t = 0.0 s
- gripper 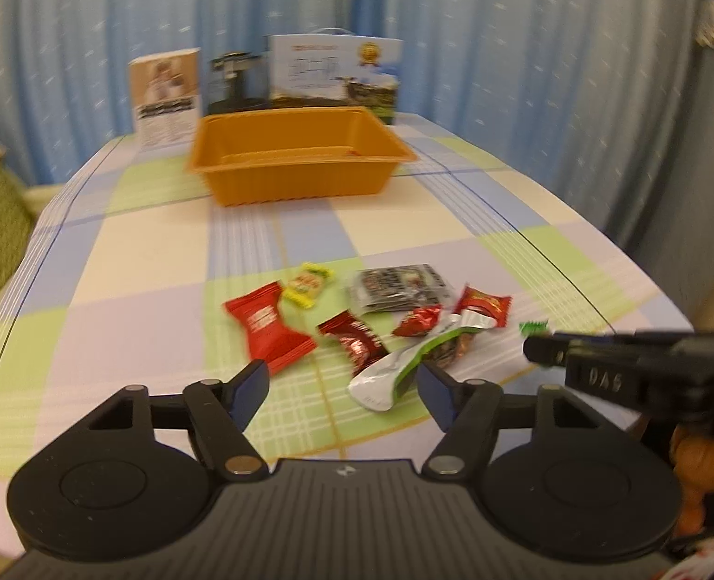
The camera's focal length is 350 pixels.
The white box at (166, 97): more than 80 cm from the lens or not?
no
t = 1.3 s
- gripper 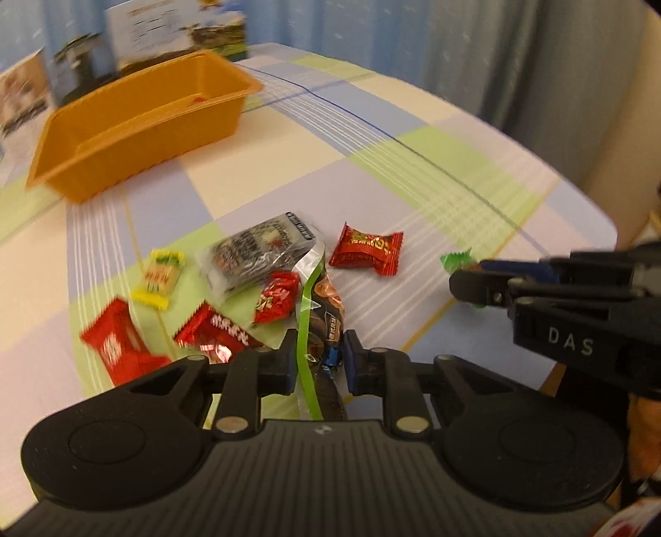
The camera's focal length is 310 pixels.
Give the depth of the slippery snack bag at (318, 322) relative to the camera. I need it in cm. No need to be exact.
15 cm
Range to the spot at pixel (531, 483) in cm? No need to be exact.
3 cm
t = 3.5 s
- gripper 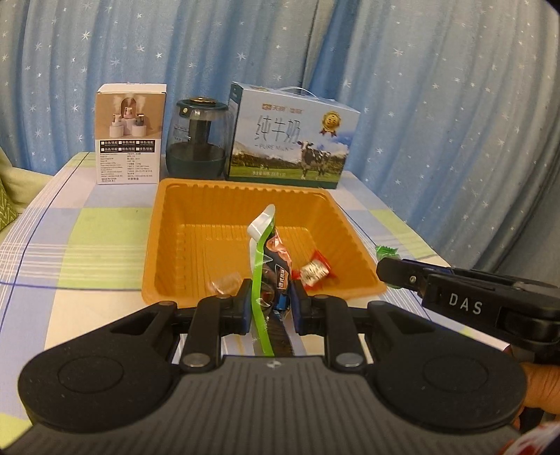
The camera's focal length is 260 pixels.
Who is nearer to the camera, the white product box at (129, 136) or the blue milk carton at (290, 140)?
the white product box
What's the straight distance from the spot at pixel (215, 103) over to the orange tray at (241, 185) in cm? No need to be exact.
20 cm
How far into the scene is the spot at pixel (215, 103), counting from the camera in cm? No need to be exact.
46 cm
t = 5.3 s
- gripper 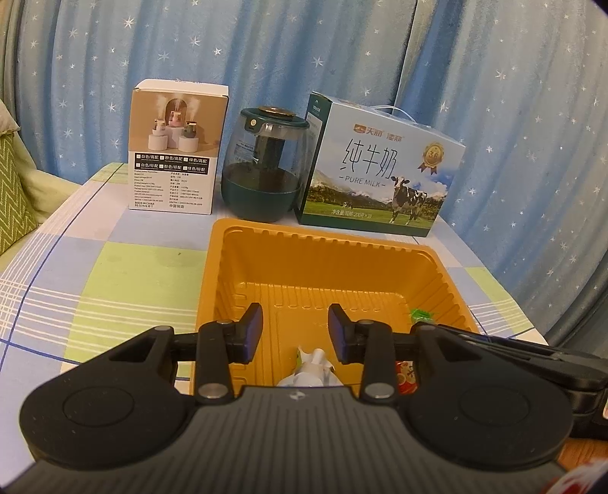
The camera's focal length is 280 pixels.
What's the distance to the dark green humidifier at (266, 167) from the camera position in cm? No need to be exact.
42 cm
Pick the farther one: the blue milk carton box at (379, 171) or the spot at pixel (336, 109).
the blue milk carton box at (379, 171)
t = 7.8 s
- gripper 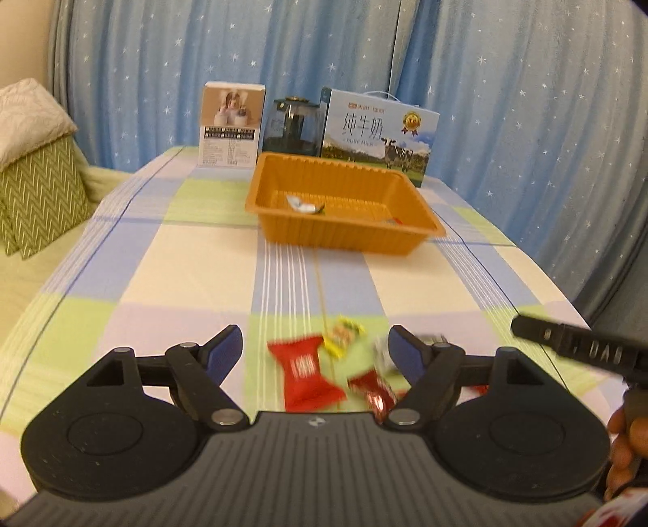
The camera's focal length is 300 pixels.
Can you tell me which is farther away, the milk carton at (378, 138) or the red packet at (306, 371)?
the milk carton
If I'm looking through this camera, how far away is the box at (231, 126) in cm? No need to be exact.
60 cm
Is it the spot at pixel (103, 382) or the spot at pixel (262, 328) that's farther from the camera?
the spot at pixel (262, 328)
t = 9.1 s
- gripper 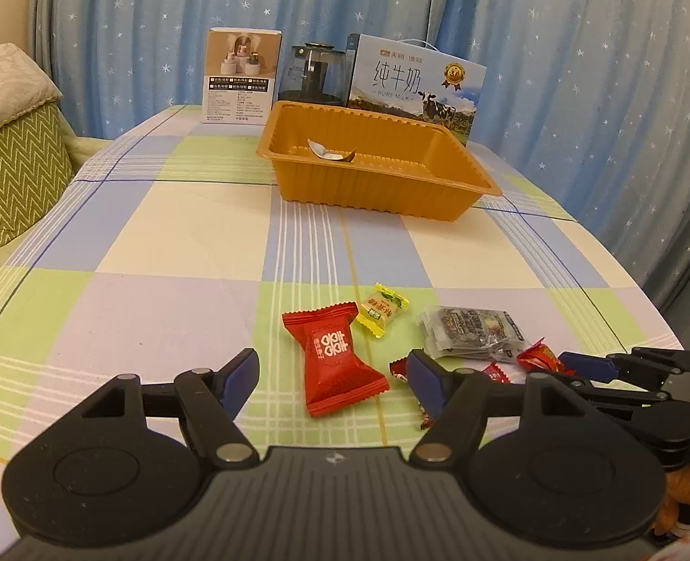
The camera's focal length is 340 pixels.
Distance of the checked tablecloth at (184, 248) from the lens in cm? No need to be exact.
28 cm
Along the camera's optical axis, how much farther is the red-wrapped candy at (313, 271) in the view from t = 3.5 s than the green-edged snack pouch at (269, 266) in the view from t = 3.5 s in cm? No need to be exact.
18 cm
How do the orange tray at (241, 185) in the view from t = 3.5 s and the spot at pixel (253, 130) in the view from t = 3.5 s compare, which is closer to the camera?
the orange tray at (241, 185) in the view from t = 3.5 s
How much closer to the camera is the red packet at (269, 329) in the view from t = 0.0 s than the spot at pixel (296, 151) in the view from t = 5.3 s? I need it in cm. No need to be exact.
18 cm
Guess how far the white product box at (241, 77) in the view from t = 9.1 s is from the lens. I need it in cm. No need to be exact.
52 cm
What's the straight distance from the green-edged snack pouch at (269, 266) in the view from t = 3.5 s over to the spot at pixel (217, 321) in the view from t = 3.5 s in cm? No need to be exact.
8 cm
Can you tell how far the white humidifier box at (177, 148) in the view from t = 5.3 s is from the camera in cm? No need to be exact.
36 cm
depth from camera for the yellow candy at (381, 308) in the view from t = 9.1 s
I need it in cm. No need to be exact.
25 cm
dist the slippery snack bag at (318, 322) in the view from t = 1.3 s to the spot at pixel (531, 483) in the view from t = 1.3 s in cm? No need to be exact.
12 cm
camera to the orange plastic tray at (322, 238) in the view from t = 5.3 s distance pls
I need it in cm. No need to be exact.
31 cm
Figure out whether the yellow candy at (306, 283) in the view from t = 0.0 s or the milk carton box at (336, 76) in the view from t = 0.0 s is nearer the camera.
the yellow candy
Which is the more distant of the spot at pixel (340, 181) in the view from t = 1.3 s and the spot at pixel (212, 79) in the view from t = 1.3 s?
the spot at pixel (212, 79) in the view from t = 1.3 s
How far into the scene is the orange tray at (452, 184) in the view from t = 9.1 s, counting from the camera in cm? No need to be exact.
34 cm
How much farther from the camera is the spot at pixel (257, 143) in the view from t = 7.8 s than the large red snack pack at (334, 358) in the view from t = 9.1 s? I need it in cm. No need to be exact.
44 cm
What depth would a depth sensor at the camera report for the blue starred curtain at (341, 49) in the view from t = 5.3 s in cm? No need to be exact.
56 cm
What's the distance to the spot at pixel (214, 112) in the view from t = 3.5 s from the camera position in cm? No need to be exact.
45 cm
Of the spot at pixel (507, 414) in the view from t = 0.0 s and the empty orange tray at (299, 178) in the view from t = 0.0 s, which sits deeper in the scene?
the empty orange tray at (299, 178) in the view from t = 0.0 s
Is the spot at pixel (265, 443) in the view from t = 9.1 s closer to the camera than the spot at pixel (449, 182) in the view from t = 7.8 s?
yes
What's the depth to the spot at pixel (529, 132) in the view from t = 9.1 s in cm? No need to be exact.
79 cm
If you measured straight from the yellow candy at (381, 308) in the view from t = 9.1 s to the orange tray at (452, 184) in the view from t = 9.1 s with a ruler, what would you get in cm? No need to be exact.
18 cm
